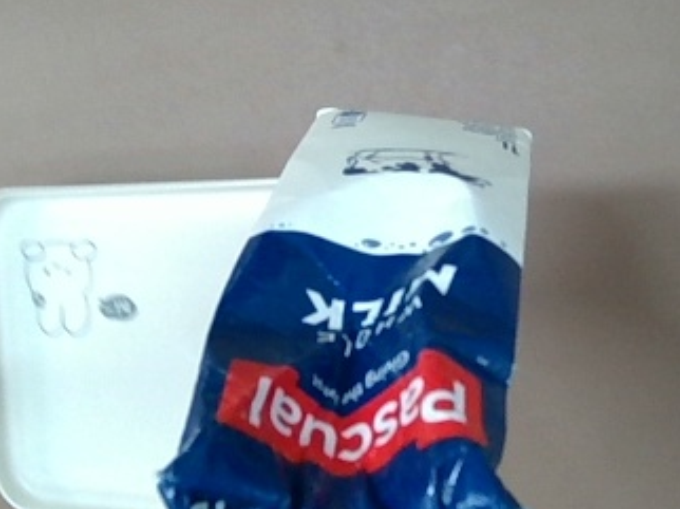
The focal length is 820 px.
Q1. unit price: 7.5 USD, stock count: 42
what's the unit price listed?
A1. The unit price is 7.5 USD.

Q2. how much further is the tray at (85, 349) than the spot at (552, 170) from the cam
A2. by 13 cm

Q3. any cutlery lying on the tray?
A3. No, no cutlery there.

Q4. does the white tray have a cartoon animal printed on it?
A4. Yes, there's a cartoon animal drawn on the tray.

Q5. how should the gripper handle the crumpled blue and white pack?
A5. Grip gently, don't squeeze it.

